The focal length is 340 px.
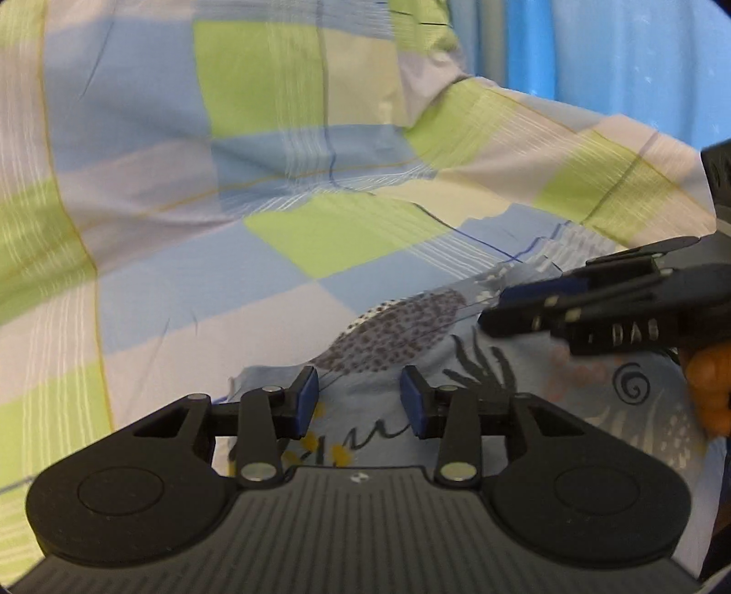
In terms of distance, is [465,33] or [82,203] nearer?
[82,203]

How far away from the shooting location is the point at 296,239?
1.001 feet

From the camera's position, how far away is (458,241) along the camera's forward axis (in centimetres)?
29.9

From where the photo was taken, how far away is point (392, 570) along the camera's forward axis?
3.8 cm

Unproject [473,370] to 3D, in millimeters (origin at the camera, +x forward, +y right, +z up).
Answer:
(145, 50, -33)

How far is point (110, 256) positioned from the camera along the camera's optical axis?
0.895 ft

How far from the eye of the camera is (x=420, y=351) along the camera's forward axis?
5.98 inches

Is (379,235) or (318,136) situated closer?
(379,235)

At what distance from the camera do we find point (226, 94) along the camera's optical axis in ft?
0.962

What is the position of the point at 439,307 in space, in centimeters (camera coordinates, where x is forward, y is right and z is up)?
(16.9, 3.9, -0.5)

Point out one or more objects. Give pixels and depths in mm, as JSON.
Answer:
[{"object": "patterned garment", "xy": [525, 434], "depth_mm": 70}]

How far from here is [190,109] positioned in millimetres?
275

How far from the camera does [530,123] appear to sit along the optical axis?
401 millimetres

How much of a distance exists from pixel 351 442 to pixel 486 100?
0.512 meters

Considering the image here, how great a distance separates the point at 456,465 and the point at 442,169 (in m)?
0.484

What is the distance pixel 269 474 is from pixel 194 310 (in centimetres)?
18.5

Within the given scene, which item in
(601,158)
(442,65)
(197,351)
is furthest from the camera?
(442,65)

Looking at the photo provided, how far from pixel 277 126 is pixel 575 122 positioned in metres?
0.394
